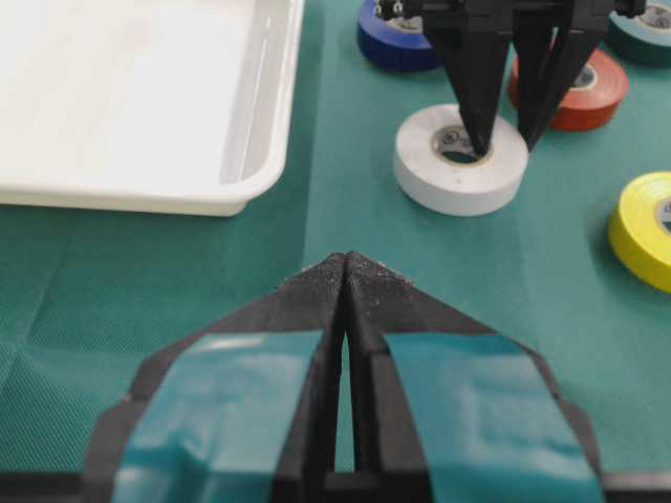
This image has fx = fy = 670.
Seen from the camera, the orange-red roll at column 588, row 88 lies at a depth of 15.6 in.
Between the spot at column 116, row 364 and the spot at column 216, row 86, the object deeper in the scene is the spot at column 216, row 86.
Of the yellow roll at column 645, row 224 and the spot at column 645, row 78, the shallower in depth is the yellow roll at column 645, row 224.
